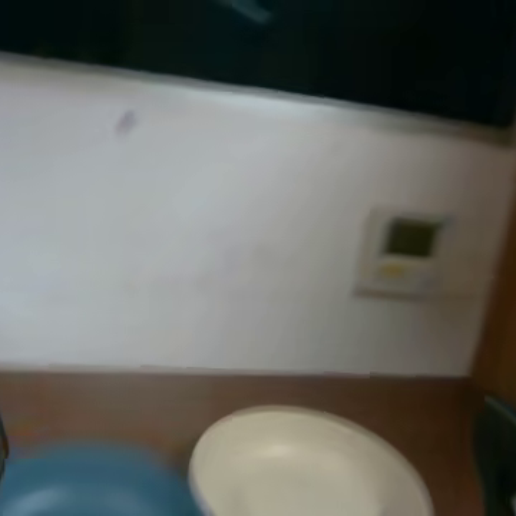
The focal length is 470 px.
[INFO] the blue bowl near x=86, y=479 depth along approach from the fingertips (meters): 0.204
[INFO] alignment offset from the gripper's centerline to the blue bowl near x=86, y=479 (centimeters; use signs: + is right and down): [-12.1, 26.2]
